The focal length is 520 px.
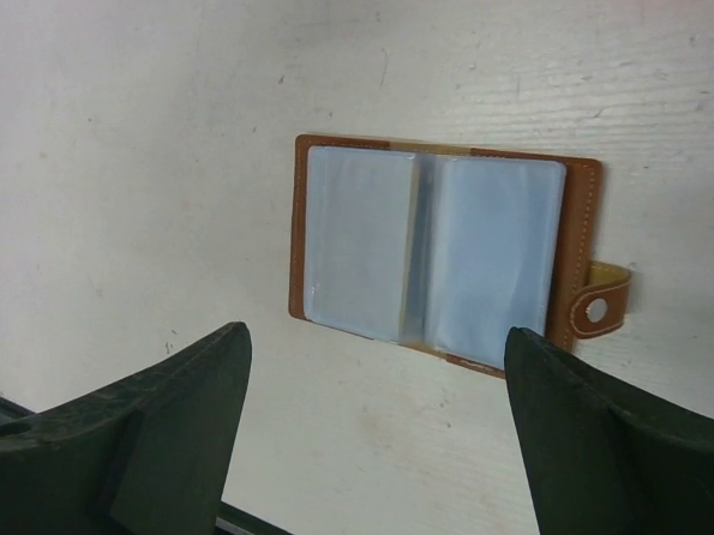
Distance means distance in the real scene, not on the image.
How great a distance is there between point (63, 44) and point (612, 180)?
389mm

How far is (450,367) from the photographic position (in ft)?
0.869

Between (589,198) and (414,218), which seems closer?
(589,198)

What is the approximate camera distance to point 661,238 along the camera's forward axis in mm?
203

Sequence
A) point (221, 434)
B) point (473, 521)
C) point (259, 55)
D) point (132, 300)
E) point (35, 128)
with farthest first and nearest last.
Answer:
point (35, 128)
point (132, 300)
point (259, 55)
point (473, 521)
point (221, 434)

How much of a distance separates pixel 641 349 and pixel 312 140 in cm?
19.2

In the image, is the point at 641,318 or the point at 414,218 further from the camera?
the point at 414,218

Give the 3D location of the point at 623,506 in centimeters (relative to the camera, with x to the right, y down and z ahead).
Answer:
(3.9, 3.5, 7.4)

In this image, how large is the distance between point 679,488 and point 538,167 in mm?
170

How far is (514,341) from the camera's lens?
0.448 feet

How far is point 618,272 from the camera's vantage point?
21.2cm

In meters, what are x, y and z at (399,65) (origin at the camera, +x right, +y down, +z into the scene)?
(0.021, -0.098, 0.252)

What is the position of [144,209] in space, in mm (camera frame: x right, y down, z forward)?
(-148, -41, 373)

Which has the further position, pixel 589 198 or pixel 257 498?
pixel 257 498

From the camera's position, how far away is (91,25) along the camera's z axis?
1.212ft

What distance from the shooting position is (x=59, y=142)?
415mm

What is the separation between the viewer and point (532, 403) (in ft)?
0.391

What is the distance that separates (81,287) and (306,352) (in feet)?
0.752

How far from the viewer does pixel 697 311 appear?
7.89 inches

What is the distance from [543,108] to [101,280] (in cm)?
35.0

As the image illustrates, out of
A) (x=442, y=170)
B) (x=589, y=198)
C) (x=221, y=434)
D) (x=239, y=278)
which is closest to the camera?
(x=221, y=434)

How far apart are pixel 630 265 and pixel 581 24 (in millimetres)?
101

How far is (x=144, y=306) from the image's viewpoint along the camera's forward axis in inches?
15.43
